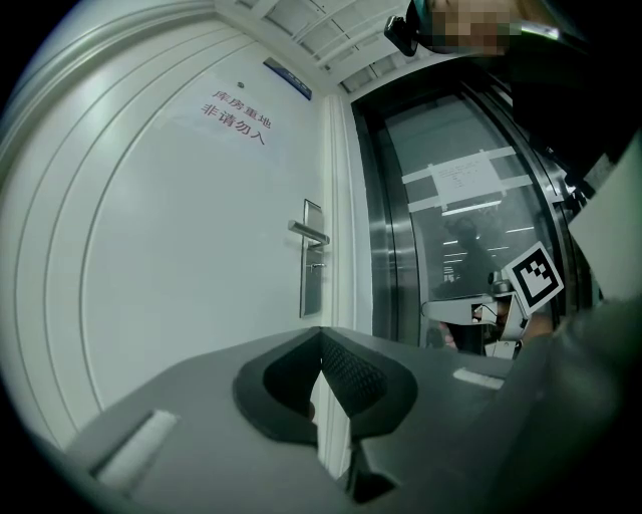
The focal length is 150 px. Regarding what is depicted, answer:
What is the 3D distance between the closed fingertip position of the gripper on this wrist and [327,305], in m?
0.319

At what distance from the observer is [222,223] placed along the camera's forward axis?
25.0 centimetres

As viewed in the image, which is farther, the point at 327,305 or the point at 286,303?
the point at 327,305

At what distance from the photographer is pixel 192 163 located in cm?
20.4

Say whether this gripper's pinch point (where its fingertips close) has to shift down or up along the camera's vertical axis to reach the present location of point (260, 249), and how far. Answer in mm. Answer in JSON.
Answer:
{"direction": "up", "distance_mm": 66}

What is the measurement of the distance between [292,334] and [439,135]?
111.9 cm

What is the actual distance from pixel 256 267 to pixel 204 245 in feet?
0.354

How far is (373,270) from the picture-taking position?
65.0 centimetres

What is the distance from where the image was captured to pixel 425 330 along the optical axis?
1.838 feet

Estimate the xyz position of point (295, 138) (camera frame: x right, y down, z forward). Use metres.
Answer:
(-0.082, -0.387, 0.421)

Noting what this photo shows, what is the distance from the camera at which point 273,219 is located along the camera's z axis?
0.337m

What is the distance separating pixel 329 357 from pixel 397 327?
2.324 ft

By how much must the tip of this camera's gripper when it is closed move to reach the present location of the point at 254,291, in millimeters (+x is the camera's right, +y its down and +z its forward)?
(-140, 19, 174)

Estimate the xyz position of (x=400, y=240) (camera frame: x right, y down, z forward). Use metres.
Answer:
(0.397, -0.075, 0.695)

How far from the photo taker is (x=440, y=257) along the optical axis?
0.569 m

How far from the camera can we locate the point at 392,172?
0.759 m

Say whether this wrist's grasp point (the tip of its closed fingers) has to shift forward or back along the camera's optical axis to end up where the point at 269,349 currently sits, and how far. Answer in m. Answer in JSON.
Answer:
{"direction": "back", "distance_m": 0.037}

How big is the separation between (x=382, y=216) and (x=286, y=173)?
46.8cm

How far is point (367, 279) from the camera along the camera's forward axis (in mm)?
608

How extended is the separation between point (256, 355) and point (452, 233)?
31.31 inches

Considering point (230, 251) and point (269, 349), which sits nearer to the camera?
point (269, 349)

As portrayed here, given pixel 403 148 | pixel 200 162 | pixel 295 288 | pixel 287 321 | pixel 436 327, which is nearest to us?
pixel 200 162

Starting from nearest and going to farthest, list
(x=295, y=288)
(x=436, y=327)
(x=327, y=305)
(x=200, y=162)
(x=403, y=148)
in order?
(x=200, y=162) < (x=295, y=288) < (x=327, y=305) < (x=436, y=327) < (x=403, y=148)

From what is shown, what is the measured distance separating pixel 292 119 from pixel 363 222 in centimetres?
49.3

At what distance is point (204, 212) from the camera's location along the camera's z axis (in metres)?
0.225

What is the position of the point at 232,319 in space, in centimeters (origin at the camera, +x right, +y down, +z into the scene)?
(-16.2, 11.8, 24.2)

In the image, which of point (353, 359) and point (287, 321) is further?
point (287, 321)
